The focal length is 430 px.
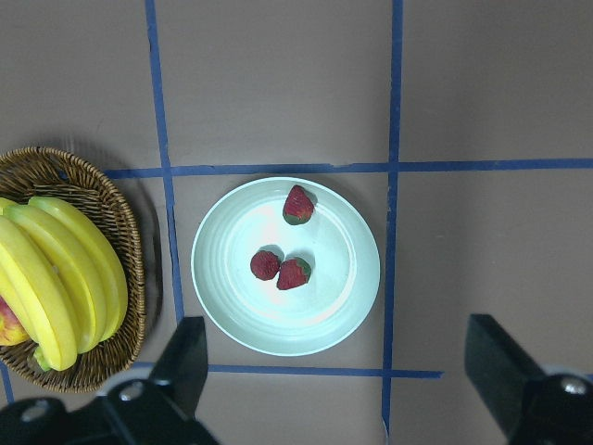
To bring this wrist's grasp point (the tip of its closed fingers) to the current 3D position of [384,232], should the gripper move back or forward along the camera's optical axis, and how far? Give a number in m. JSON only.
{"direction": "forward", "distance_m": 0.293}

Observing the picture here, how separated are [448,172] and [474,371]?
0.322 m

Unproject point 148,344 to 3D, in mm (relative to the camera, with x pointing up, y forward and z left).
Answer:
(-146, 512, 183)

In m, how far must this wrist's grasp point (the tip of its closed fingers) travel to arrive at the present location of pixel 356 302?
0.306

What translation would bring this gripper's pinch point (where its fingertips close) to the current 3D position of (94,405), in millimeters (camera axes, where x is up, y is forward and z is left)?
(-4, -60, 60)

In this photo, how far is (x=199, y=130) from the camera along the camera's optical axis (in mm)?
445

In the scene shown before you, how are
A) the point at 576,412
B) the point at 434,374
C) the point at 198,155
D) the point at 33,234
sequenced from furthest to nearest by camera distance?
the point at 434,374 → the point at 198,155 → the point at 33,234 → the point at 576,412

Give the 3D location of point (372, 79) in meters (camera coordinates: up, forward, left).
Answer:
(0.137, 0.418, -0.066)

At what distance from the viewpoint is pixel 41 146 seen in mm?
466

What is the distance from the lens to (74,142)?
1.511 ft

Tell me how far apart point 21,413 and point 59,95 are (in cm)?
44.4

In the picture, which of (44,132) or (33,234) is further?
(44,132)

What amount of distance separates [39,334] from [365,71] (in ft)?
1.259

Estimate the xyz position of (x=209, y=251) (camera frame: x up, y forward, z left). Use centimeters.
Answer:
(-3.3, 45.9, 9.9)

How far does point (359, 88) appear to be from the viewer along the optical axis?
16.56 inches

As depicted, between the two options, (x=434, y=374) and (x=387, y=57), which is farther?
(x=434, y=374)

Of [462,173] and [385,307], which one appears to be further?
[385,307]

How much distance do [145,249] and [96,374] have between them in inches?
6.13

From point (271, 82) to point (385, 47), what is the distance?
0.376 feet

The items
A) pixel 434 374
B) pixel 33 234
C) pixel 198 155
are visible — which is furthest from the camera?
pixel 434 374

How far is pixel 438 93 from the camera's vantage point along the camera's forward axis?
41.5 centimetres

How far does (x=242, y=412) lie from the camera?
0.523m

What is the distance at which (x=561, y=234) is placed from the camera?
1.429 ft

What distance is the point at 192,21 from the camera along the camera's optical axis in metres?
0.421

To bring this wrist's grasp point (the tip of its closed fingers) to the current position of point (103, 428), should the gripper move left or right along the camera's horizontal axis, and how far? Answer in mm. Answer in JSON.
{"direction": "left", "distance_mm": 54}

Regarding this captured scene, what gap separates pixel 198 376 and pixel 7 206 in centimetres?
38.0

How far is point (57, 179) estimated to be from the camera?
458 millimetres
